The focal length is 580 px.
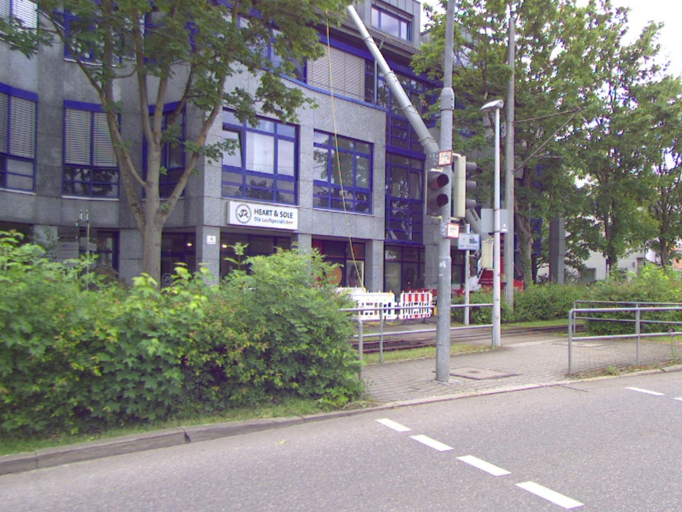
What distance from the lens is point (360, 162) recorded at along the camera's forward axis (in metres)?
23.6

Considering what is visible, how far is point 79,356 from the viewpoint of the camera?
522 centimetres

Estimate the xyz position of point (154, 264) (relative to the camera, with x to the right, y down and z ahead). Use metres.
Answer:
(-4.09, 0.18, 12.64)

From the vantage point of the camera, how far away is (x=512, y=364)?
9980mm

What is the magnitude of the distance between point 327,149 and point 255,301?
15.8 m

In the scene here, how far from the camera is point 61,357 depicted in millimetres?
5097

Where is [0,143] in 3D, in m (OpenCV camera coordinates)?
(-10.12, -3.22, 17.25)

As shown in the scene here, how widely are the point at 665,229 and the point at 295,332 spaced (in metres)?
32.7

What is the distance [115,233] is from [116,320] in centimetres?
1762

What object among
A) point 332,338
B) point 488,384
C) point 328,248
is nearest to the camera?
point 332,338

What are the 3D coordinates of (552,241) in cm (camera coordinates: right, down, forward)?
(1221, -78, 3320)

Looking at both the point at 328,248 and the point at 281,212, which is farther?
the point at 328,248

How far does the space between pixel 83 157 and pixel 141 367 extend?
617 inches

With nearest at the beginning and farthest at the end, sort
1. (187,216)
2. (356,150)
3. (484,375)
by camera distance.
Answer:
(484,375) → (187,216) → (356,150)

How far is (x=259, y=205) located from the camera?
19.2 metres

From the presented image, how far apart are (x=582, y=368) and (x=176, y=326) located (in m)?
6.91

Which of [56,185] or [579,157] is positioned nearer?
[56,185]

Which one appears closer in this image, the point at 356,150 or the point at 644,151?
the point at 356,150

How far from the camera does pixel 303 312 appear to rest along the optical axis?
6.93 meters

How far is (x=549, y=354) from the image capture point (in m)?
11.2

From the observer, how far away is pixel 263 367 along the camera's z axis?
6.34 metres

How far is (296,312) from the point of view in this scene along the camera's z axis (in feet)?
22.2

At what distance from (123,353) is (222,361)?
0.98 metres
